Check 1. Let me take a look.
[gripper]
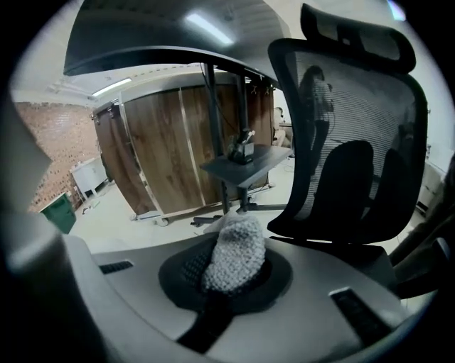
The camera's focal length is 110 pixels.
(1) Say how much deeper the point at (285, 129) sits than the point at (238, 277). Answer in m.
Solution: Roughly 2.033 metres
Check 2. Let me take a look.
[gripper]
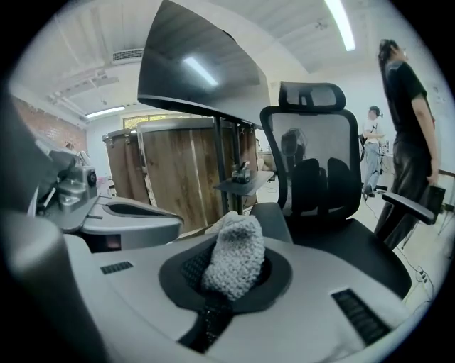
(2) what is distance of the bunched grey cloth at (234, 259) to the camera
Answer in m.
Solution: Roughly 0.073 metres
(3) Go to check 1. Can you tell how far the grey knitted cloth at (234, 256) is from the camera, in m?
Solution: Roughly 0.074 metres
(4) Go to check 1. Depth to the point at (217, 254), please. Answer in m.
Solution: Roughly 0.079 metres
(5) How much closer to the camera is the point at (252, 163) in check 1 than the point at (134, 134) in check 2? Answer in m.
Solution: 0.147 metres
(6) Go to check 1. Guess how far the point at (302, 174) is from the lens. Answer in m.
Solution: Roughly 0.183 metres
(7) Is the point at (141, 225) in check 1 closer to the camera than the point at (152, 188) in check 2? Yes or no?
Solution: No
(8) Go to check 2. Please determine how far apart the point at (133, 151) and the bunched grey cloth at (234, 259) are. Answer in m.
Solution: Roughly 0.881 metres
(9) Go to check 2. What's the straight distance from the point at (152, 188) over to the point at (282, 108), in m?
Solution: Roughly 0.903 metres
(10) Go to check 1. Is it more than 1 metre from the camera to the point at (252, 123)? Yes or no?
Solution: No
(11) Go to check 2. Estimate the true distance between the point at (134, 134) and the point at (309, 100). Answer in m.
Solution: Roughly 1.029 metres
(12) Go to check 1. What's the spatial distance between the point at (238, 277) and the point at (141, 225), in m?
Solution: Roughly 1.203 metres
